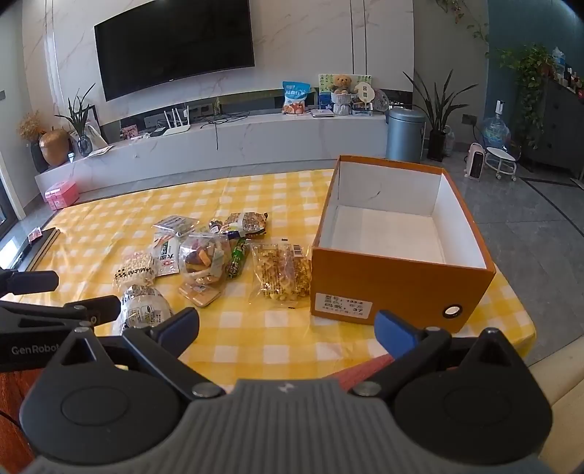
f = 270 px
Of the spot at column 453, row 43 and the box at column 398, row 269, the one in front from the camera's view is the box at column 398, row 269.
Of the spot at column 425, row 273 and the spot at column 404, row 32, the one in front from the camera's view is the spot at column 425, row 273.
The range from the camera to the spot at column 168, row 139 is 1.68 m.
